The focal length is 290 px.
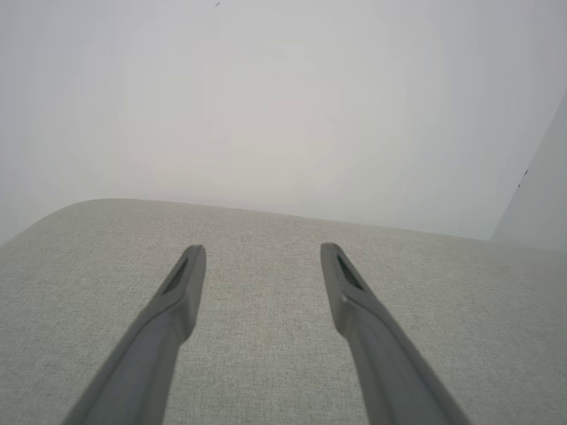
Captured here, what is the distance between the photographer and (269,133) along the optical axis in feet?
2.123

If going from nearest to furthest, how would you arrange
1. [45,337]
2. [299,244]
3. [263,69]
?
[45,337] < [299,244] < [263,69]

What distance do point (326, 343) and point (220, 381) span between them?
10.1 centimetres

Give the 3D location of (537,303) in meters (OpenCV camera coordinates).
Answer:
(0.326, 0.117, 0.379)

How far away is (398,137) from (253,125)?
0.333 meters

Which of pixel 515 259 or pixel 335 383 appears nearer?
pixel 335 383

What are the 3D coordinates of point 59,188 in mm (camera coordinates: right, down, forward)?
(-543, -59, 665)

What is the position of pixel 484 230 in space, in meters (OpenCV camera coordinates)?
(0.547, 0.049, 0.810)

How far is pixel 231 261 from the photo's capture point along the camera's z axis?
36.9cm

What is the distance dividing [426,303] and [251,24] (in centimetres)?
55.4

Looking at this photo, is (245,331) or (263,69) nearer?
(245,331)

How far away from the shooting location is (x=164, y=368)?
0.066m

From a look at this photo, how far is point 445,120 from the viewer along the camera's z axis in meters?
0.663

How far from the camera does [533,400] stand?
25.7cm

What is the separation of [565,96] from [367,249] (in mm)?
667

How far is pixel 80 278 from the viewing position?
1.017 feet

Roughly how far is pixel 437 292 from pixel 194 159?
541 mm

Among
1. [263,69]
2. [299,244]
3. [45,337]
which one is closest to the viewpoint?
[45,337]

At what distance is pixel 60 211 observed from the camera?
0.478m

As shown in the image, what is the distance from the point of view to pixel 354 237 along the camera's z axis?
0.476 metres

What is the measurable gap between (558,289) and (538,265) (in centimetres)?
7.1

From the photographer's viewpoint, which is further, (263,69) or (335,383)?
(263,69)

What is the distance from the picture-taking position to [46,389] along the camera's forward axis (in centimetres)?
20.3
